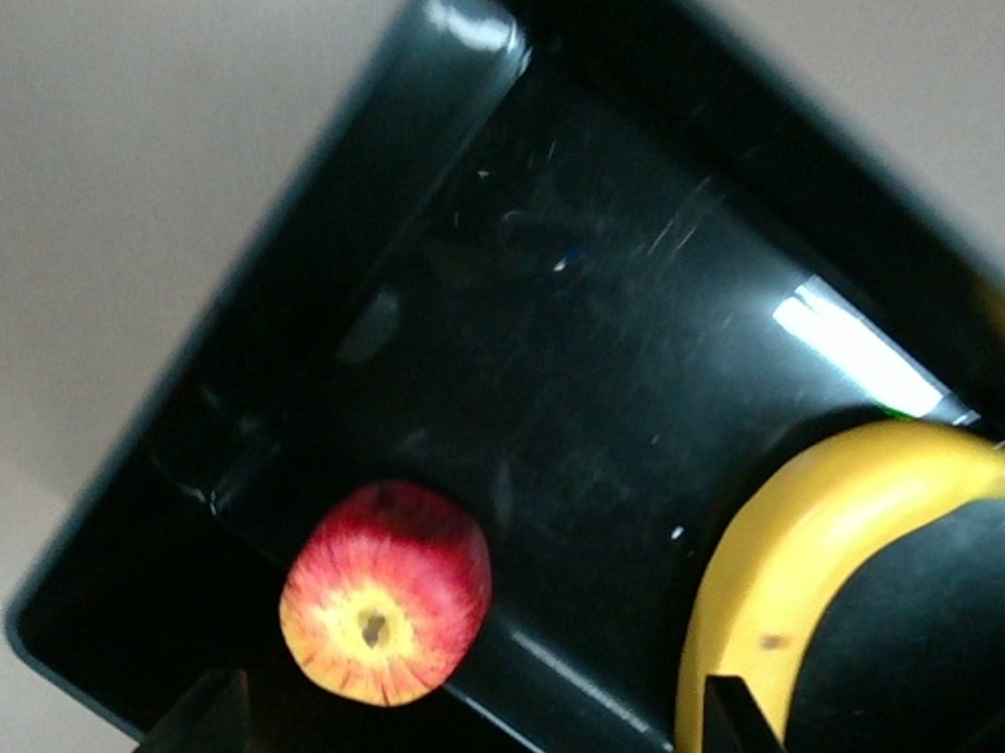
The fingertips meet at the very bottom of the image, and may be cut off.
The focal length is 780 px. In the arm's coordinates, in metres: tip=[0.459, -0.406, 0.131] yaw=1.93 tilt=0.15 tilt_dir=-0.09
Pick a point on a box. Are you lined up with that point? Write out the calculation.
Box: pixel (478, 202)
Spot straight below the gripper: (520, 513)
Gap right in the picture ~ -0.011 m
Gap up in the picture ~ 0.115 m
Picture right, in the arm's axes = (cos(yaw), sin(yaw)) = (cos(1.93), sin(1.93)) = (-0.352, 0.936)
Picture up, in the arm's axes = (-sin(yaw), cos(yaw)) = (-0.936, -0.352)
Move = gap right * picture right + gap up * picture up = -0.011 * (-0.352, 0.936) + 0.115 * (-0.936, -0.352) = (-0.104, -0.051) m
Goal = tip + move = (0.459, -0.406) + (-0.104, -0.051) = (0.355, -0.457) m
Length of the move = sqrt((-0.104)**2 + (-0.051)**2) = 0.116 m
Lined up (within 0.02 m)? 0.116 >= 0.02, so no
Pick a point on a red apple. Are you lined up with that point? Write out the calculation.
Red apple: pixel (386, 592)
Spot straight below the gripper: (520, 513)
Gap right in the picture ~ -0.037 m
Gap up in the picture ~ -0.003 m
Picture right, in the arm's axes = (cos(yaw), sin(yaw)) = (cos(1.93), sin(1.93)) = (-0.352, 0.936)
Picture up, in the arm's axes = (-sin(yaw), cos(yaw)) = (-0.936, -0.352)
Move = gap right * picture right + gap up * picture up = -0.037 * (-0.352, 0.936) + (-0.003) * (-0.936, -0.352) = (0.016, -0.034) m
Goal = tip + move = (0.459, -0.406) + (0.016, -0.034) = (0.475, -0.440) m
Length of the move = sqrt(0.016**2 + (-0.034)**2) = 0.038 m
Lined up (within 0.02 m)? 0.038 >= 0.02, so no
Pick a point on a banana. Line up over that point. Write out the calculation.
Banana: pixel (816, 580)
Spot straight below the gripper: (520, 513)
Gap right in the picture ~ 0.099 m
Gap up in the picture ~ -0.008 m
Picture right, in the arm's axes = (cos(yaw), sin(yaw)) = (cos(1.93), sin(1.93)) = (-0.352, 0.936)
Picture up, in the arm's axes = (-sin(yaw), cos(yaw)) = (-0.936, -0.352)
Move = gap right * picture right + gap up * picture up = 0.099 * (-0.352, 0.936) + (-0.008) * (-0.936, -0.352) = (-0.027, 0.095) m
Goal = tip + move = (0.459, -0.406) + (-0.027, 0.095) = (0.432, -0.311) m
Length of the move = sqrt((-0.027)**2 + 0.095**2) = 0.099 m
Lined up to begin with (within 0.02 m)? 0.099 >= 0.02, so no
